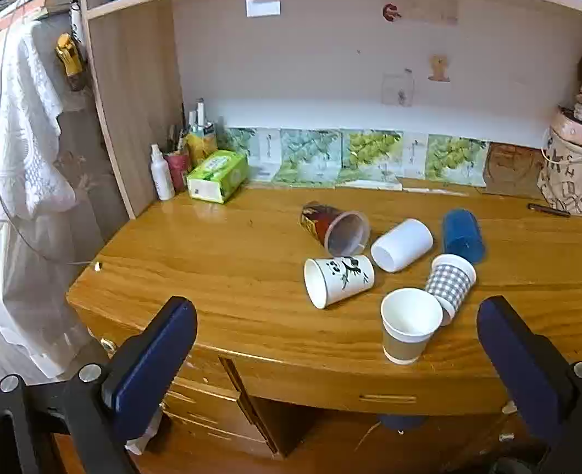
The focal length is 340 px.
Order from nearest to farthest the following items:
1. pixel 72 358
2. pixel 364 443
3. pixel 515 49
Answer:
pixel 515 49 < pixel 72 358 < pixel 364 443

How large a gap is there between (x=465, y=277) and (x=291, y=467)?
2.786 feet

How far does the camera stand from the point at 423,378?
1.266 ft

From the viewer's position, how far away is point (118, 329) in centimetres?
50.8

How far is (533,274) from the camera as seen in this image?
0.476 meters

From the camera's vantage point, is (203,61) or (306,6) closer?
(306,6)

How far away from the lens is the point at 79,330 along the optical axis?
2.231ft

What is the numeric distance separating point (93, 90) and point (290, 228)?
48.2cm

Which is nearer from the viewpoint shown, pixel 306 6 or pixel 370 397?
pixel 370 397

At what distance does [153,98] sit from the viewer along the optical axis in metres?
0.698

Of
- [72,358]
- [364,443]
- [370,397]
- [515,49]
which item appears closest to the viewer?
[370,397]

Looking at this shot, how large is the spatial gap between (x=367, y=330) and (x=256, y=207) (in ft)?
1.218

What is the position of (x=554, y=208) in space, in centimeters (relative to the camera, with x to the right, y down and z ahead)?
(60.5, -5.0, 60.6)

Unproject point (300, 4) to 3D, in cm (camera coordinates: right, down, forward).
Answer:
(0.8, -50.2, 61.1)

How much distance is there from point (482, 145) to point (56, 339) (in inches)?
43.34

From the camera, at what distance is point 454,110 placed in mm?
666

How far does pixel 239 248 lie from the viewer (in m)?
0.613

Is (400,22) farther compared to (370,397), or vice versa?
(400,22)

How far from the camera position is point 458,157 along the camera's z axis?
0.732 m

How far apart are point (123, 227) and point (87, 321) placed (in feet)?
0.767

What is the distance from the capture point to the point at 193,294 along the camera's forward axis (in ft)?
1.725

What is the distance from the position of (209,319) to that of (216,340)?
0.041 m

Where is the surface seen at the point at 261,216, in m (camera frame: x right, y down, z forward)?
(-0.061, -0.042, 0.689)
